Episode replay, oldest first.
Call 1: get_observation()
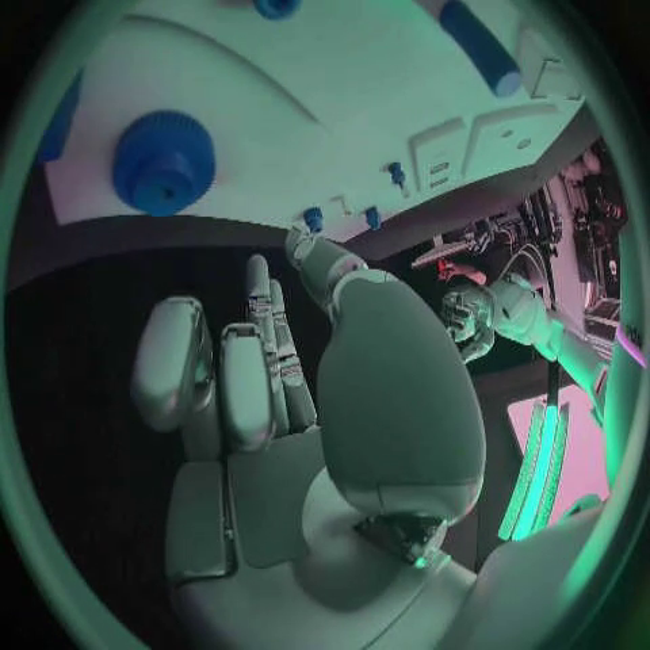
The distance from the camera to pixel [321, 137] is 10.2 cm.
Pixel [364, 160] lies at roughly 13.6 cm from the camera.
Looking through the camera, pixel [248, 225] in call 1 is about 19.3 cm away.
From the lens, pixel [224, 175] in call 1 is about 10.3 cm away.
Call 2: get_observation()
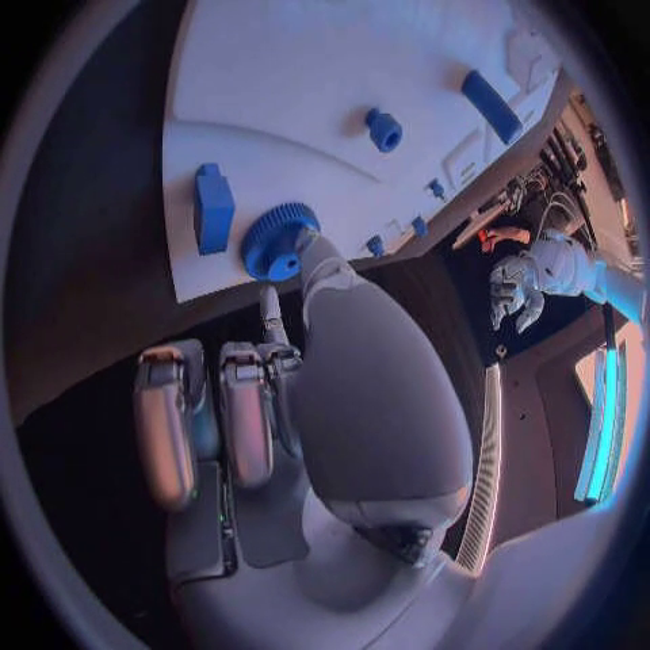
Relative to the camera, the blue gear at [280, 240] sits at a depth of 11.1 cm.
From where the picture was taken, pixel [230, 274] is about 13.6 cm away.
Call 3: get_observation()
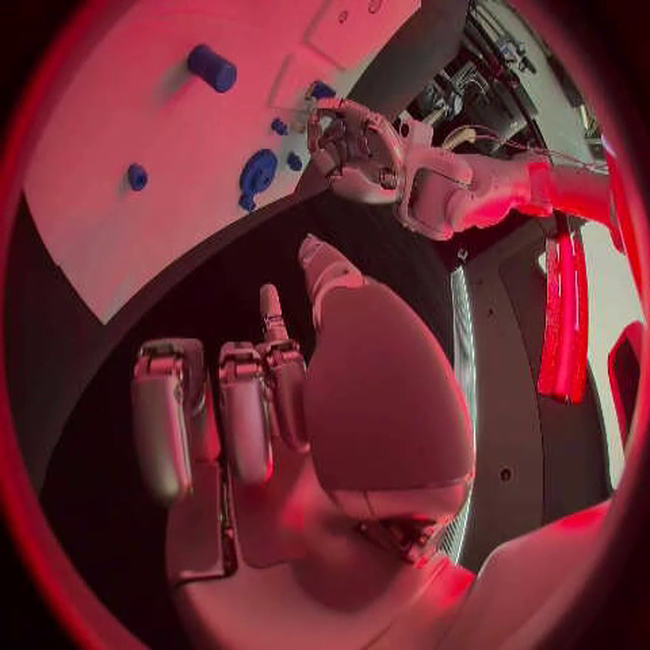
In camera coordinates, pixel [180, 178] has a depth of 12.3 cm.
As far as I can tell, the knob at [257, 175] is 20.7 cm from the camera.
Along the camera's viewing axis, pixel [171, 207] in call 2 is 6.1 cm out.
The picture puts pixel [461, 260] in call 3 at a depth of 206.2 cm.
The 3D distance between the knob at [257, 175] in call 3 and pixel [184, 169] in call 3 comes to 10.6 cm.
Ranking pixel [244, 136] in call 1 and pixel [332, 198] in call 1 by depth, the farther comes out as pixel [332, 198] in call 1.
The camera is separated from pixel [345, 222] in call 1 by 26.2 cm.
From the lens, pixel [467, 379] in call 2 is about 133.9 cm away.
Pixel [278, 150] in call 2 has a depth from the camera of 7.0 cm.
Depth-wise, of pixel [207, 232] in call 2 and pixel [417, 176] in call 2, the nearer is pixel [207, 232] in call 2.
